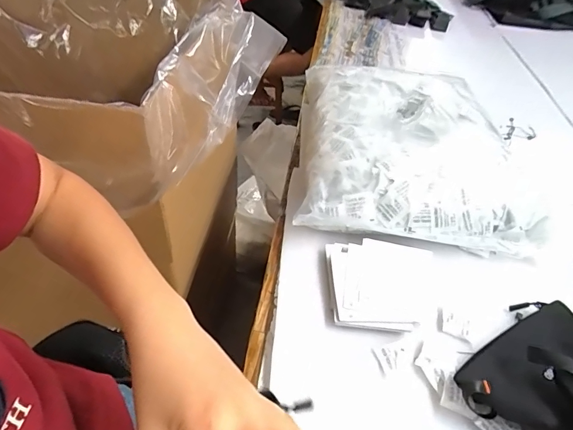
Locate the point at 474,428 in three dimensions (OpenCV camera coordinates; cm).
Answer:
(18.7, 21.2, 39.4)

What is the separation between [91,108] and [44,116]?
62mm

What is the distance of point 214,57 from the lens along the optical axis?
2.022 feet

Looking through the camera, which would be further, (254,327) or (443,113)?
(443,113)

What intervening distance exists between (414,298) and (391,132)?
26.0cm

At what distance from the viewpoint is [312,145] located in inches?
25.97

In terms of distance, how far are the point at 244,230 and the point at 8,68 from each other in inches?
29.23

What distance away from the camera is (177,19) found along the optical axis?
0.781m

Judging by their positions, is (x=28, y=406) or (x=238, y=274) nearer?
(x=28, y=406)

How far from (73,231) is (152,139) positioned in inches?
6.40

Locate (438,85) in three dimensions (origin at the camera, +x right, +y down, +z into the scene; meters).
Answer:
(0.301, -0.256, 0.788)

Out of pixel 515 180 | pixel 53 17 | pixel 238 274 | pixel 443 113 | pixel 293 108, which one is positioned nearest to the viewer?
pixel 515 180

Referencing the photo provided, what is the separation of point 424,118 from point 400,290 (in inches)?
12.02

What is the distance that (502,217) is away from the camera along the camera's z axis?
1.829 feet

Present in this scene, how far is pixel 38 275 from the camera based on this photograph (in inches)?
20.56

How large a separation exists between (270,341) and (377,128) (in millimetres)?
366

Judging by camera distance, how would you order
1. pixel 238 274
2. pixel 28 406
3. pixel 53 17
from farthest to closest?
pixel 238 274 → pixel 53 17 → pixel 28 406

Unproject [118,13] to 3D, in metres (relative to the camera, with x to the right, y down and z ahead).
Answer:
(-0.326, -0.389, 0.768)

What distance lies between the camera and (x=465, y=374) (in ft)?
1.344

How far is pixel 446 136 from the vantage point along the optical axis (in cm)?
63.7

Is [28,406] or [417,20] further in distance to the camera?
[417,20]

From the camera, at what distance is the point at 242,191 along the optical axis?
1.400m

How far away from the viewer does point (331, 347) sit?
454mm
